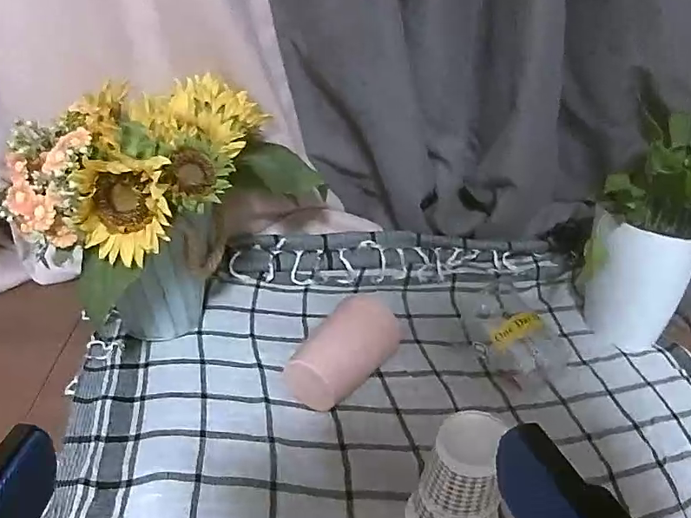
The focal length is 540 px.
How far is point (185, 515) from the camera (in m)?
0.386
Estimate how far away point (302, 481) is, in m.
0.415
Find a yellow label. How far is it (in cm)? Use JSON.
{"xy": [521, 324], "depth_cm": 48.3}
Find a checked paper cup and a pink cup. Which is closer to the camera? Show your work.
Checked paper cup: at (453, 508), depth ~ 32.9 cm
Pink cup: at (357, 337), depth ~ 49.7 cm
Compare the depths: 32.9 < 49.7
Closer: checked paper cup
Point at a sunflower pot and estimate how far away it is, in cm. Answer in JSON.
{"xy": [163, 304], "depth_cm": 56.9}
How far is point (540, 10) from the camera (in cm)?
47.9
